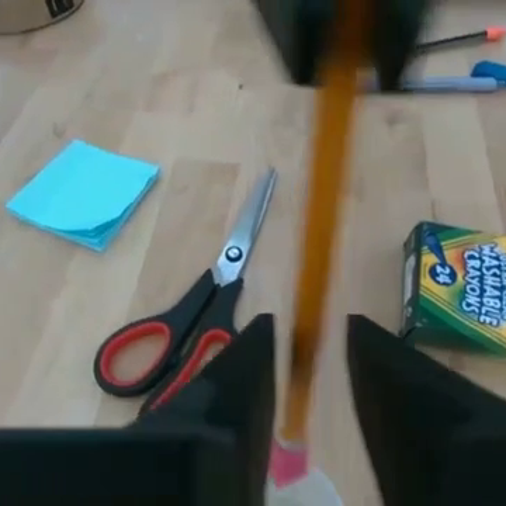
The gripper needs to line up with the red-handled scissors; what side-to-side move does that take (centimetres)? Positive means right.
-5.5
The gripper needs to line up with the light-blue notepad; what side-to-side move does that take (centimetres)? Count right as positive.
-14.2
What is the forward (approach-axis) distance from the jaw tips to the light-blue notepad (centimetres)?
20.9
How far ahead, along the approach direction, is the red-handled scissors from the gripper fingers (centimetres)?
13.5
